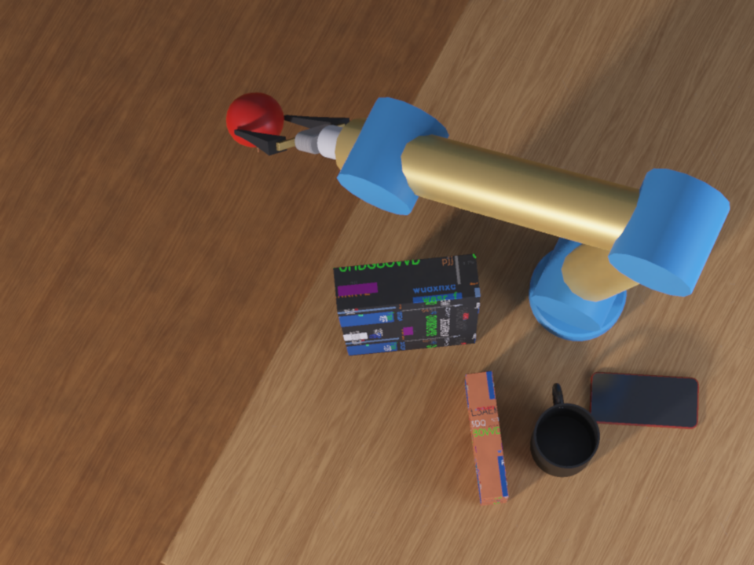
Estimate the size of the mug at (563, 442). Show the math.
Real size ≈ 10.7 cm
Endpoints: (549, 474), (580, 405)
Apparent size = √((580 − 549)² + (474 − 405)²) = 76 px
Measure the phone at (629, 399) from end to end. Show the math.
Real size ≈ 15.5 cm
Endpoints: (589, 397), (698, 403)
Apparent size = √((698 − 589)² + (403 − 397)²) = 109 px
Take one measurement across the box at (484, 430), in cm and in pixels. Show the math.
Real size ≈ 18.2 cm
Endpoints: (477, 373), (494, 503)
Apparent size = √((494 − 477)² + (503 − 373)²) = 131 px
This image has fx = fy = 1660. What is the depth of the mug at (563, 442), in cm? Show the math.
Distance from the camera = focal length × real size ÷ apparent size = 1660 × 10.7 ÷ 76 = 233.7 cm
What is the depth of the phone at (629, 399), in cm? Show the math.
Distance from the camera = focal length × real size ÷ apparent size = 1660 × 15.5 ÷ 109 = 236.1 cm
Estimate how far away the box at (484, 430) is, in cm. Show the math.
Distance from the camera = focal length × real size ÷ apparent size = 1660 × 18.2 ÷ 131 = 230.6 cm
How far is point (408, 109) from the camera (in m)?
2.117
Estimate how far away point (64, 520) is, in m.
3.265
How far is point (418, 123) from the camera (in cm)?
211.5
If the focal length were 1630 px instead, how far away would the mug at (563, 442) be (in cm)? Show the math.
Distance from the camera = focal length × real size ÷ apparent size = 1630 × 10.7 ÷ 76 = 229.5 cm
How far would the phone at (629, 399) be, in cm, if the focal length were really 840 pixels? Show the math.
Distance from the camera = focal length × real size ÷ apparent size = 840 × 15.5 ÷ 109 = 119.4 cm
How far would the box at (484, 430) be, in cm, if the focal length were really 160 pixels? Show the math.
Distance from the camera = focal length × real size ÷ apparent size = 160 × 18.2 ÷ 131 = 22.2 cm
